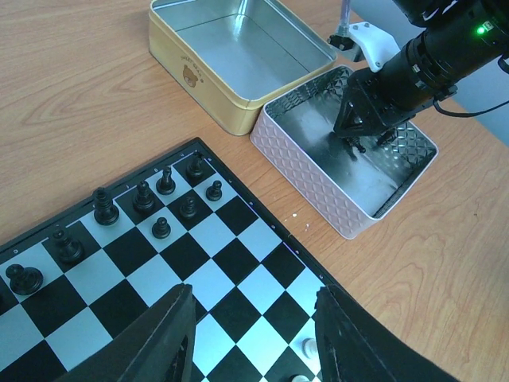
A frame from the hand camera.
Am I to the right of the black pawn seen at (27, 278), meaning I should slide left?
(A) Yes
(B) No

A

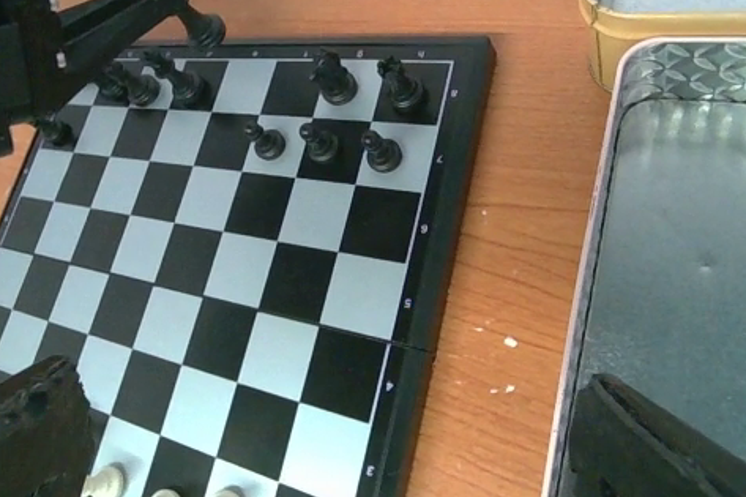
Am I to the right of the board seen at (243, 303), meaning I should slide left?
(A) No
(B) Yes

B

